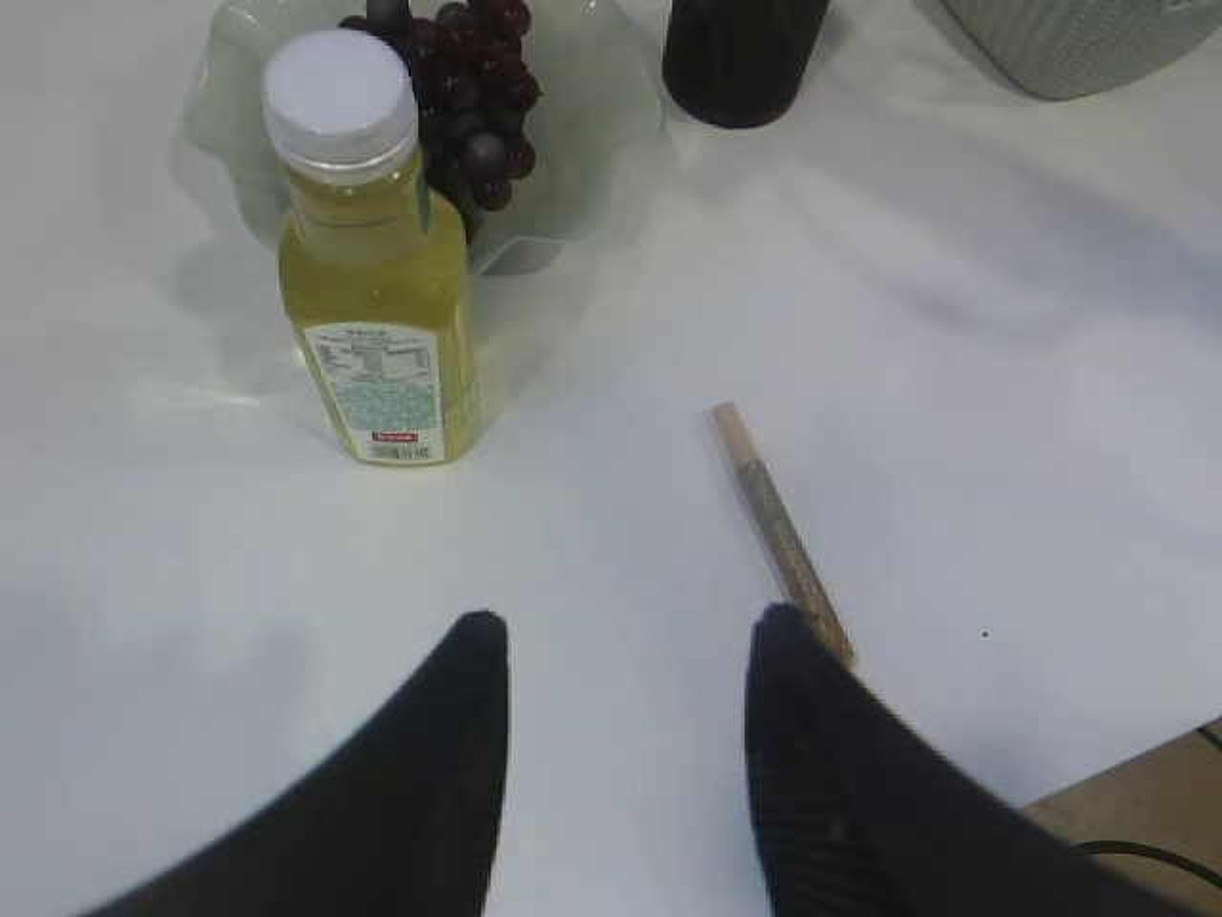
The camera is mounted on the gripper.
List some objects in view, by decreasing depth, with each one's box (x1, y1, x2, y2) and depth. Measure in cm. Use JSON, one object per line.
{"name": "green glass bowl", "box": [185, 0, 663, 273], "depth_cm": 48.2}
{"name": "dark grape bunch", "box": [340, 0, 540, 229], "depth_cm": 40.4}
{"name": "yellow juice bottle", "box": [263, 31, 481, 466], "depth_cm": 30.4}

